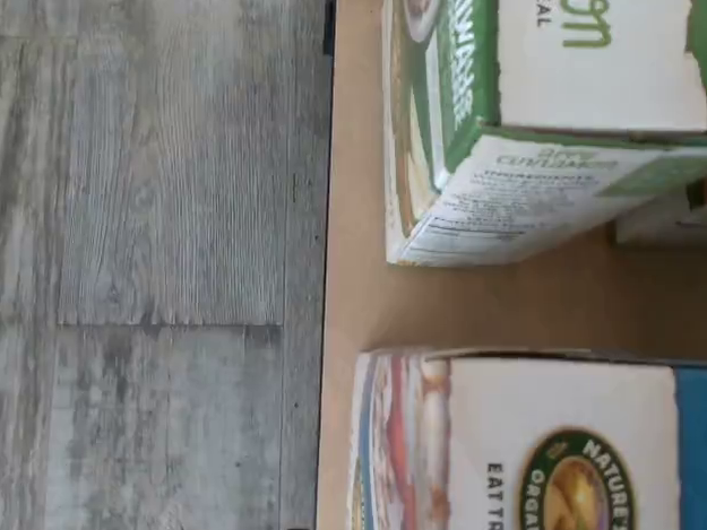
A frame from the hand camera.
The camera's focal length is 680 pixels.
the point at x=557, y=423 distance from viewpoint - 4.8 in.
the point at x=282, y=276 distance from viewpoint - 16.1 in.
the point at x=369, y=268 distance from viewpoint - 13.0 in.
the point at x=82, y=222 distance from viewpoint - 16.3 in.
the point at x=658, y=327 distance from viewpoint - 13.0 in.
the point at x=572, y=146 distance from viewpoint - 5.4 in.
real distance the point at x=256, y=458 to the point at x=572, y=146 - 12.1 in.
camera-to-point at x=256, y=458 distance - 15.5 in.
